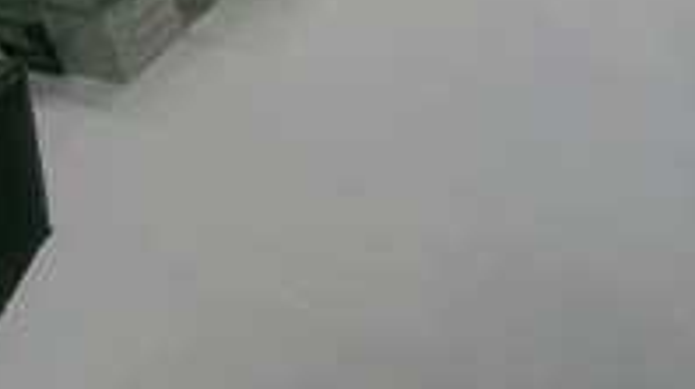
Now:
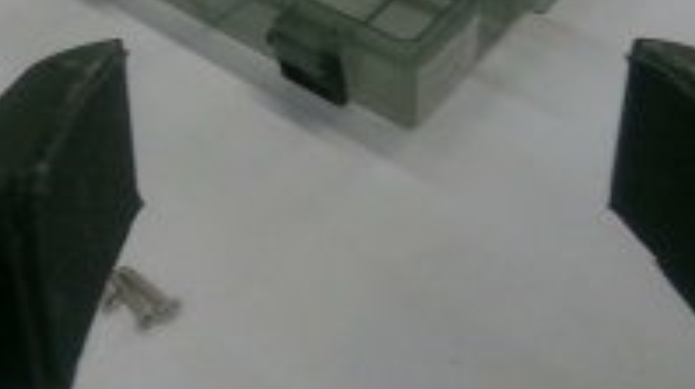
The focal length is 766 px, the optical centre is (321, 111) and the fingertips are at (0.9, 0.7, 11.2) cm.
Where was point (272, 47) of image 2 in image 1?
out of view
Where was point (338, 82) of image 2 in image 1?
[50, 53]
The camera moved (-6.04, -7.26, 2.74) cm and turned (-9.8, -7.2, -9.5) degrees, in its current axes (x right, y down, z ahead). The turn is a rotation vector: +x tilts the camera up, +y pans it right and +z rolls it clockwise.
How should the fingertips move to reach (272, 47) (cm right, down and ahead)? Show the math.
Same point in image 1: out of view, so can't triangulate
Depth by eye ≈ 27.5 cm
Right of the camera = (x - centre x) * depth / focal length = (272 - 321) * 27.5 / 766 = -1.8 cm
Down from the camera = (y - centre y) * depth / focal length = (47 - 111) * 27.5 / 766 = -2.3 cm
Offset = (right, down, depth) - fingertips = (-1.8, -2.3, 27.5) - (0.9, 0.7, 11.2) = (-2.7, -3.0, 16.3) cm
Is that point where the fingertips would close? no
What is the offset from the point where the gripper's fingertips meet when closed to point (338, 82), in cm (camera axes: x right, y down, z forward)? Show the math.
Same point in image 1: (50, 53)
Lens distortion: small
Without the rotation = (50, 53) rotated by (9.8, 7.2, 9.5) degrees = (171, -113)
Parallax in y = -113 - 82 = -195 px
Pixels from centre = -113 - 111 = -224 px
Depth = (focal length * move down - pixels from centre * move ahead) / parallax = (766 * (-7.26) - (-224) * 2.74) / (-195) = (-5561.16 - (-613.76)) / (-195) = -4947.4 / (-195) = 25.4 cm
Right of the camera = (x - centre x) * depth / focal length = (338 - 321) * 25.4 / 766 = 0.6 cm
Down from the camera = (y - centre y) * depth / focal length = (82 - 111) * 25.4 / 766 = -1.0 cm
Offset = (right, down, depth) - fingertips = (0.6, -1.0, 25.4) - (0.9, 0.7, 11.2) = (-0.3, -1.7, 14.2) cm
Is that point where the fingertips would close? no
